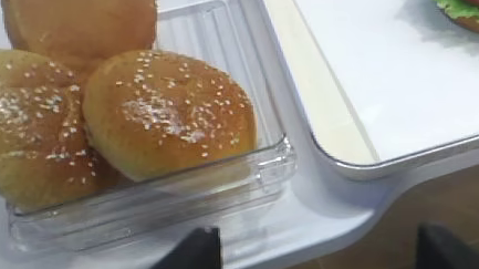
Before I do anything, I need to know how wide the golden sesame bun at pixel x=164, y=113 is. I need it in mm.

85 mm.

Next: the golden sesame bun at pixel x=164, y=113 or the plain brown bun at pixel x=79, y=1, which is closer to the camera?

The golden sesame bun.

